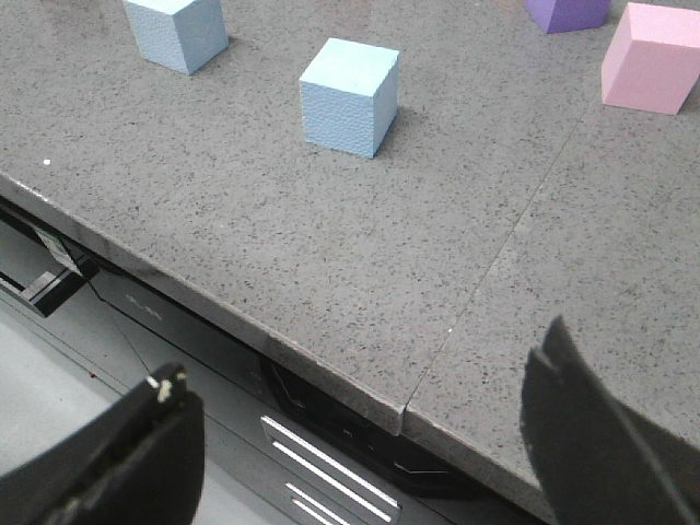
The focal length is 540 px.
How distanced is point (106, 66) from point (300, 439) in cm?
40.9

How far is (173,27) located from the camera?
1.533 ft

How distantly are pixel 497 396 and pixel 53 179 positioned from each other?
359mm

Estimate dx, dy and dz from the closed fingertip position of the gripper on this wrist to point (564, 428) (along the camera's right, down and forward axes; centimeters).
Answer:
(3.5, -0.1, -2.2)

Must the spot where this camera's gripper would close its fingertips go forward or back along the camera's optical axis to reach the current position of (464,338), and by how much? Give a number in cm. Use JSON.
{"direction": "forward", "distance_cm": 21.3}

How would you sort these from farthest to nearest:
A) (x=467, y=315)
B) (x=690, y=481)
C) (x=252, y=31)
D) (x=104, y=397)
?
(x=104, y=397) > (x=252, y=31) > (x=467, y=315) > (x=690, y=481)

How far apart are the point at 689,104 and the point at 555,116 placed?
0.120m

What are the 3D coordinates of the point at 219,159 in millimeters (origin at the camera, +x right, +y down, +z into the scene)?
(-102, -73, 433)

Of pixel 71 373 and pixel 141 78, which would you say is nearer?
pixel 141 78

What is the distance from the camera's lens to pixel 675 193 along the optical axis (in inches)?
15.90

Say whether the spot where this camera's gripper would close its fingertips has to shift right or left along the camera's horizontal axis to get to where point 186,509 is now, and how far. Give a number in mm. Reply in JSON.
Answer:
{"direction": "left", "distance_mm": 34}

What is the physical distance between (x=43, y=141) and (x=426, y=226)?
0.321 m

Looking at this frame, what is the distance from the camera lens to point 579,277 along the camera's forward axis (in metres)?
0.357

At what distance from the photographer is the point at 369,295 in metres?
0.350

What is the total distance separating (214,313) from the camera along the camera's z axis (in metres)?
0.364

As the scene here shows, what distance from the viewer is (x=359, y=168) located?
423mm

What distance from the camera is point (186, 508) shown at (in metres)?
0.106

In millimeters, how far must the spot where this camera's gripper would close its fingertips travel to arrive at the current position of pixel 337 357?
209

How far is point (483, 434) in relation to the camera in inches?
11.52

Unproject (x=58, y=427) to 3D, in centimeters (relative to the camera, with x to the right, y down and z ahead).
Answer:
(-61.4, 37.8, 115.9)

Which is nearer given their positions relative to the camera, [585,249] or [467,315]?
[467,315]

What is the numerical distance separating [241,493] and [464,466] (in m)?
0.885

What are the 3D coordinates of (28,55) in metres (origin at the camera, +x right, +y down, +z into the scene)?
(-0.308, -0.189, 0.527)

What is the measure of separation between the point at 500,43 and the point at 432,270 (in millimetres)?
292

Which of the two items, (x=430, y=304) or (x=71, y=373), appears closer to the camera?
(x=430, y=304)

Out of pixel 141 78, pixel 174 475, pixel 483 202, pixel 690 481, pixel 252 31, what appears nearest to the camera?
pixel 690 481

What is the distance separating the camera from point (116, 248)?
1.276 feet
